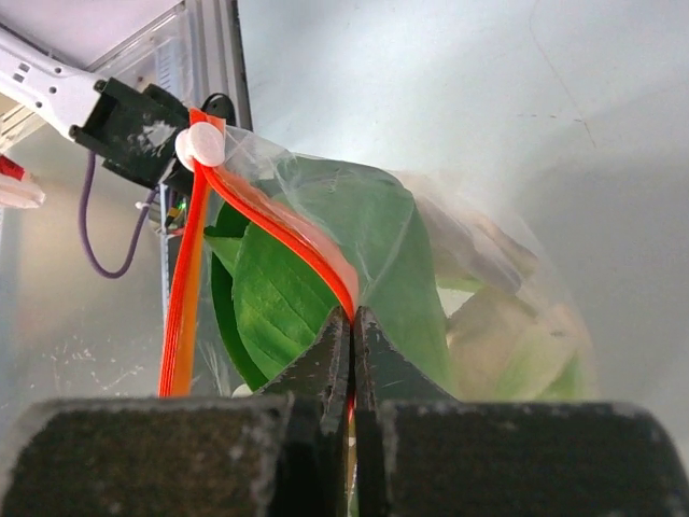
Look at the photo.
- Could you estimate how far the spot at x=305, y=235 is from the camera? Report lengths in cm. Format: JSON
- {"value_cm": 13.9}
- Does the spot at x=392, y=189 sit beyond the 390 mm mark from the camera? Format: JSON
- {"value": false}
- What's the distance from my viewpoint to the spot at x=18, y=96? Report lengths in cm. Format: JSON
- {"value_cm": 40.6}
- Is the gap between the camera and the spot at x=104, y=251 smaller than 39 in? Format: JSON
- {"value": true}
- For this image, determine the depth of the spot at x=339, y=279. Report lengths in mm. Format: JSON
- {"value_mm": 129}
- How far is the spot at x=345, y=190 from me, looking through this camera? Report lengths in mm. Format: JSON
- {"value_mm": 179}
